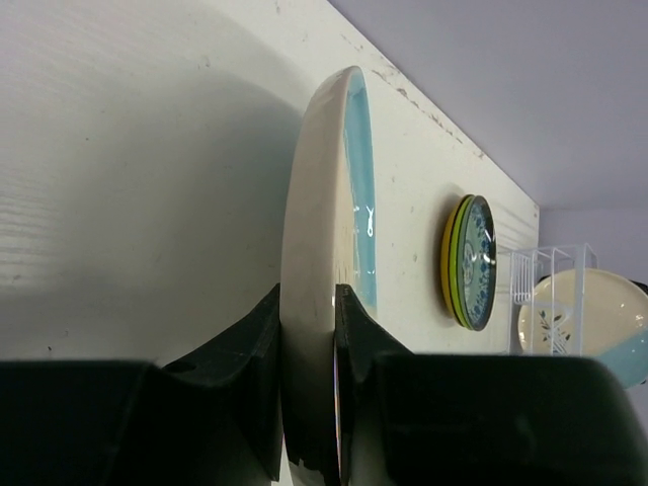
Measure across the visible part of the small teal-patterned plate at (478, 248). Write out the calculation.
Physical size: about 14.9 cm
Edge pixels: (476, 196), (476, 330)
Size in pixels = 330 - 196 = 134 px
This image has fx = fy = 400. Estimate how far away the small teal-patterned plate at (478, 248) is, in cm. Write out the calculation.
Depth = focal length * physical size / size in pixels = 400 * 14.9 / 134 = 44.5 cm
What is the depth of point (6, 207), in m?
0.128
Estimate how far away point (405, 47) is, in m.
0.310
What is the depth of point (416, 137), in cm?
37.1
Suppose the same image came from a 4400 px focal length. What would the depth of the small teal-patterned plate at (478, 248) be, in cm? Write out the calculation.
Depth = focal length * physical size / size in pixels = 4400 * 14.9 / 134 = 489.3 cm
